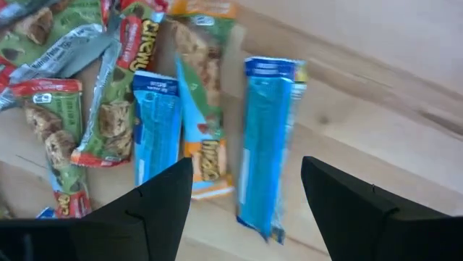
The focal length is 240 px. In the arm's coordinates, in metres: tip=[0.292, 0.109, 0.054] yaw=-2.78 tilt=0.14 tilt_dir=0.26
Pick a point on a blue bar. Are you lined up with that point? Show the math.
Blue bar: at (265, 145)
Going straight down, the gripper lands at: (256, 133)
Offset right in the picture ~ 0.007 m
Offset up in the picture ~ -0.007 m
Picture right, in the arm's axes = (cos(yaw), sin(yaw)) = (cos(-2.78), sin(-2.78)) = (-0.935, -0.354)
Picture up, in the arm's axes = (-sin(yaw), cos(yaw)) = (0.354, -0.935)
Move = offset right * picture right + offset up * picture up = 0.007 * (-0.935, -0.354) + (-0.007) * (0.354, -0.935) = (-0.009, 0.004) m
Goal = tip + move = (0.292, 0.109) + (-0.009, 0.004) = (0.283, 0.113) m
Distance to move = sqrt((-0.009)**2 + 0.004**2) = 0.010 m
Lined up (within 0.02 m)? 0.010 < 0.02, so yes
